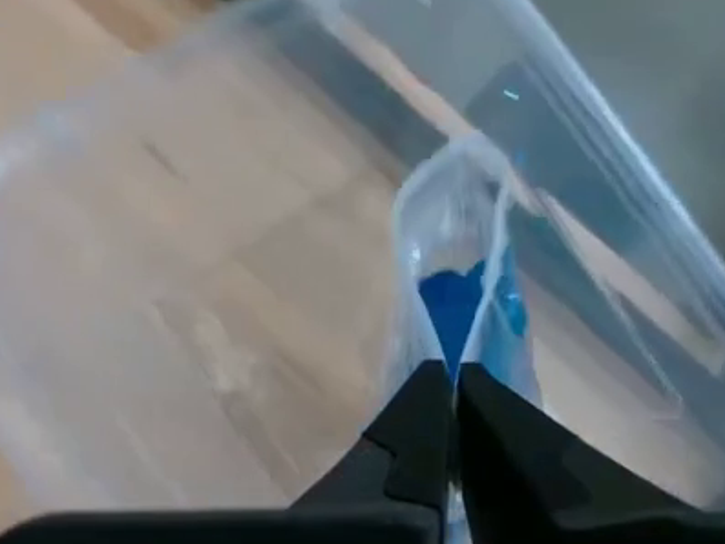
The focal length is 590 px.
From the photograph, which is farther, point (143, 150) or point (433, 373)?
point (143, 150)

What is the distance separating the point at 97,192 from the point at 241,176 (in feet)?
0.236

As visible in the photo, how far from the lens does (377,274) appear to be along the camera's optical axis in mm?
316

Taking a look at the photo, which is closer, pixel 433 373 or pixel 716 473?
pixel 433 373

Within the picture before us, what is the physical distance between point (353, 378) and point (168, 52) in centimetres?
20.0

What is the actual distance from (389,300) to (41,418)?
0.178 meters

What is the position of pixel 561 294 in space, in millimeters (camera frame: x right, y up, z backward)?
(112, -13, -325)

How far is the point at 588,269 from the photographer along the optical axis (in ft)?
1.072

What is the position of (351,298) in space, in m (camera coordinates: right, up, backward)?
(-0.005, -0.014, -0.313)

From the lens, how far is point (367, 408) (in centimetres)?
30.4

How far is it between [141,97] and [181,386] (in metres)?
0.152

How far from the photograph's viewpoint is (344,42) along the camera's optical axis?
0.320 m

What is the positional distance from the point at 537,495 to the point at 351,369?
249 millimetres

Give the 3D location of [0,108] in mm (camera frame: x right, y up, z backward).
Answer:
(-182, 82, -310)

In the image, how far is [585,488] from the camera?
0.060m

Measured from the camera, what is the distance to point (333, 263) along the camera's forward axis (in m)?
0.315

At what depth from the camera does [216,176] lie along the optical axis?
1.036ft

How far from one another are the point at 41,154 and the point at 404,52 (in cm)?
20.4

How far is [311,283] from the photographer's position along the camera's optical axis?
1.022ft

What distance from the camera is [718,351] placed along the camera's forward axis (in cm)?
32.4
